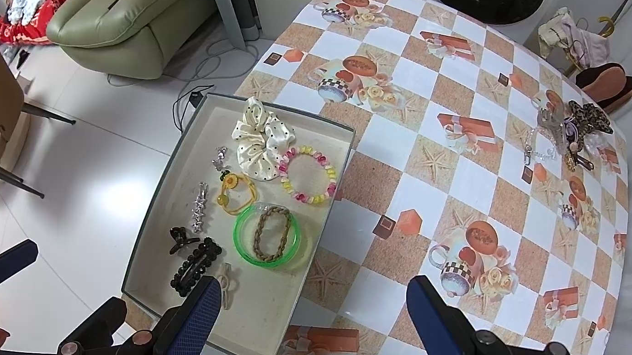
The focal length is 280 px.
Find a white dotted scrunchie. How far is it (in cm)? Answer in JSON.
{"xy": [259, 139], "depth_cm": 33.8}
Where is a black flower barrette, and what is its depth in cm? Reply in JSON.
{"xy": [195, 265], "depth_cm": 31.1}
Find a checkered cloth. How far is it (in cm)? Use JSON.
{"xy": [458, 178], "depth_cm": 33.8}
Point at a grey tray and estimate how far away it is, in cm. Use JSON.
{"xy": [172, 203], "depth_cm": 34.1}
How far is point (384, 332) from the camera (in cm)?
29.8
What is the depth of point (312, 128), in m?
0.352
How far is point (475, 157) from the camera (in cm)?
34.4
